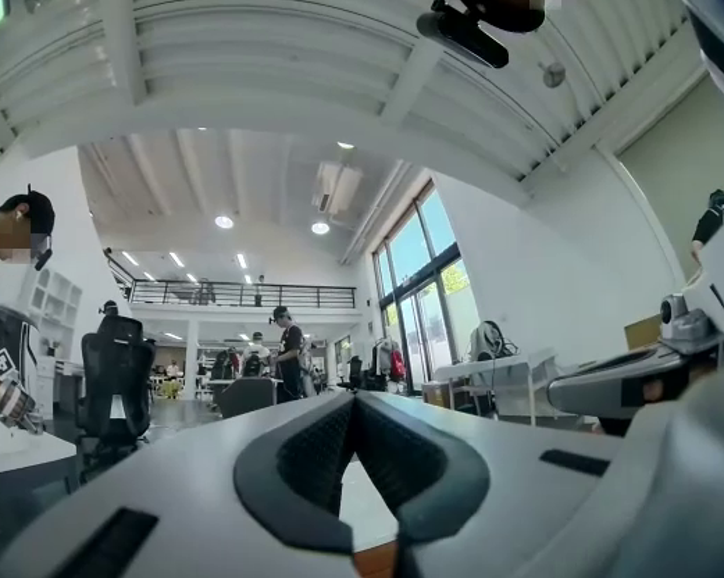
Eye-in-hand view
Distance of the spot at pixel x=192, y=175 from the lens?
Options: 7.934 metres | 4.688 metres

4.688 metres

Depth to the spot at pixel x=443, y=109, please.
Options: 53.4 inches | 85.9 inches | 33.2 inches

53.4 inches

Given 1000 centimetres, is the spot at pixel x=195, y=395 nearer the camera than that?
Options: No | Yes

Yes

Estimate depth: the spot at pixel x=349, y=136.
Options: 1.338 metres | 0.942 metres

1.338 metres

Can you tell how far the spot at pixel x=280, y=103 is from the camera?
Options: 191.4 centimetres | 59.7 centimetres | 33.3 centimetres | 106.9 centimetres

106.9 centimetres

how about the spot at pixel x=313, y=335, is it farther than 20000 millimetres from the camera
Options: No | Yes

No

